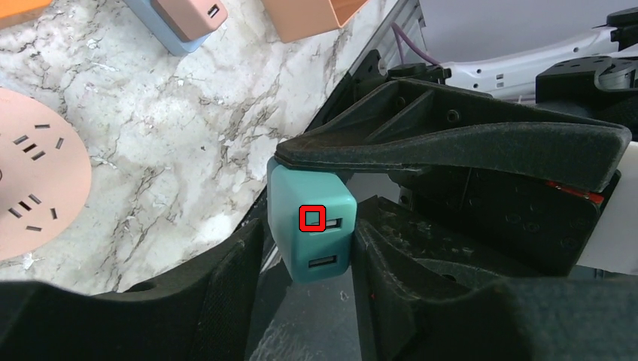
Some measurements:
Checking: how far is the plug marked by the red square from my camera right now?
4.7 in
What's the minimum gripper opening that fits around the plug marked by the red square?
1.4 in
